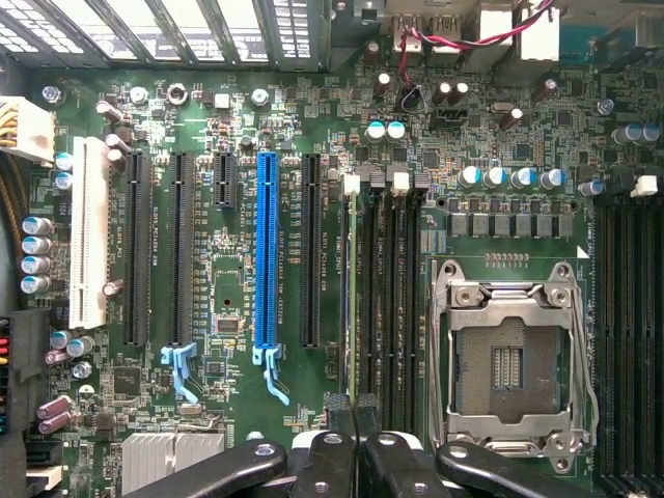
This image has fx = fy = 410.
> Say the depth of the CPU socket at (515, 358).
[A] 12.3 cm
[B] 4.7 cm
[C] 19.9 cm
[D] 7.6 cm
[C] 19.9 cm
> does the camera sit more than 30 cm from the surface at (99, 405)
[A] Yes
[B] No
[B] No
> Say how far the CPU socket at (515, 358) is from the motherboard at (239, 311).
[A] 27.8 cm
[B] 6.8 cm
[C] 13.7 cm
[C] 13.7 cm
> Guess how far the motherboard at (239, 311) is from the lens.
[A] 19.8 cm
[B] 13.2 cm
[A] 19.8 cm
